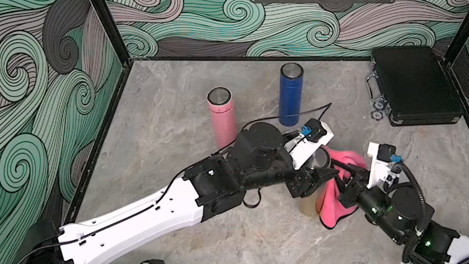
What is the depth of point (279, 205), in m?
0.897
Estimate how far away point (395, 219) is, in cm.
59.7
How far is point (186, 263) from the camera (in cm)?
80.6
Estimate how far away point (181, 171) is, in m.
0.539
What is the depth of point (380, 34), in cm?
121.4
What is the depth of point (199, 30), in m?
1.235
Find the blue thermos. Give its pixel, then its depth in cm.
(290, 73), 90.1 cm
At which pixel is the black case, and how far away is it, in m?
(402, 73), 1.153 m
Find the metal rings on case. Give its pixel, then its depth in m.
(374, 89), 1.146 m
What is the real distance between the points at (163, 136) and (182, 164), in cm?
11.4
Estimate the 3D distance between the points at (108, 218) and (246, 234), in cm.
46.3
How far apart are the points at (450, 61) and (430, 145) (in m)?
0.412
